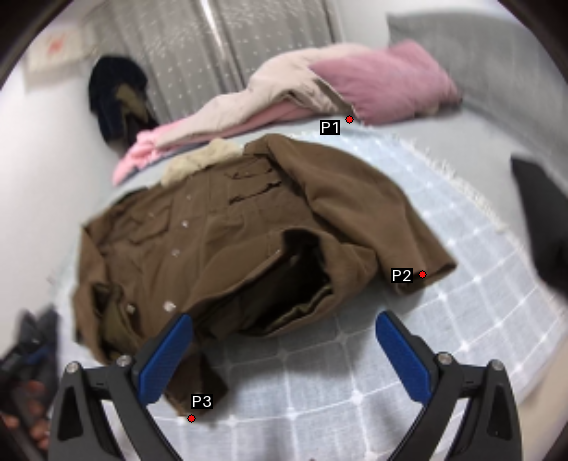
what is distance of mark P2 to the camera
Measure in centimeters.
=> 21.7
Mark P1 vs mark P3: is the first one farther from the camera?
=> yes
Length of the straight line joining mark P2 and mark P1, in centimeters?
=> 73.5
